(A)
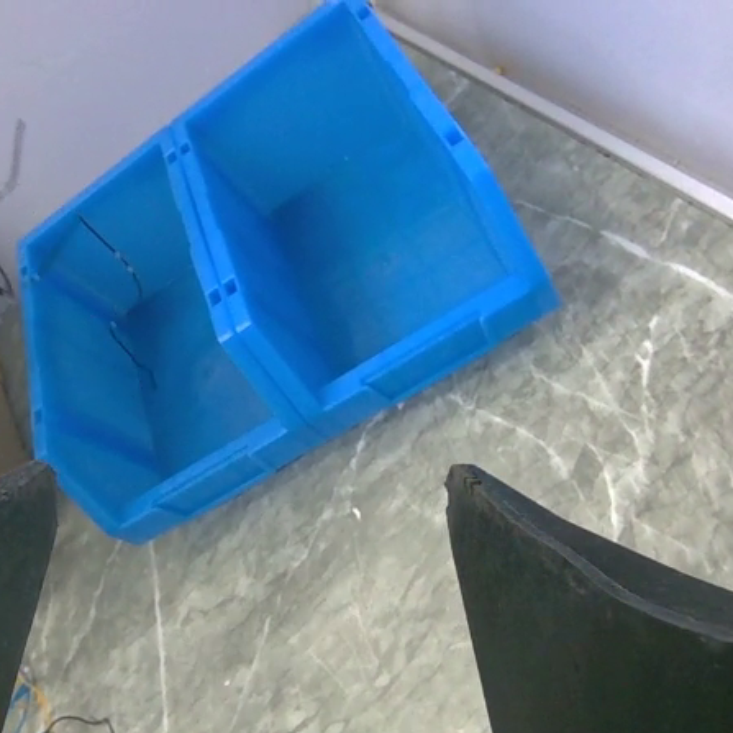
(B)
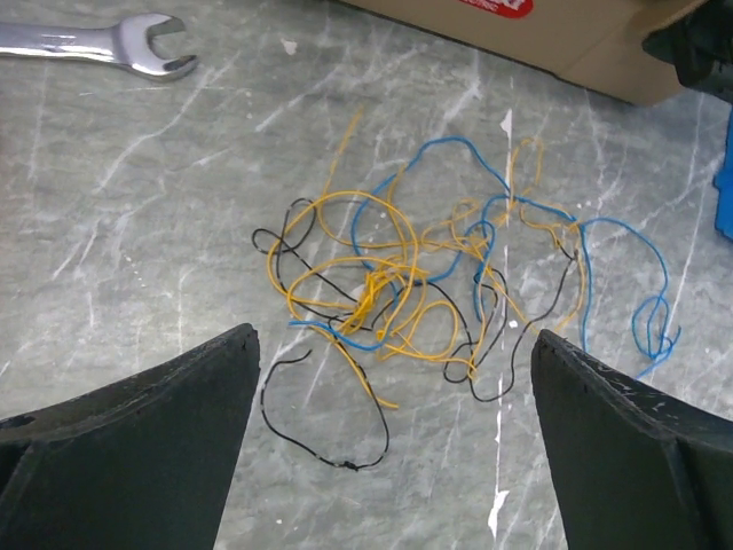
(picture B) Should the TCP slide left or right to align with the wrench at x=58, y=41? With the gripper as reference, the wrench at x=58, y=41 sits to the left.
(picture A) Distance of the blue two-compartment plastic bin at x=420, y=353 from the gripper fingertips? Distance from the claw tips to the blue two-compartment plastic bin at x=420, y=353 is estimated at 26.1 cm.
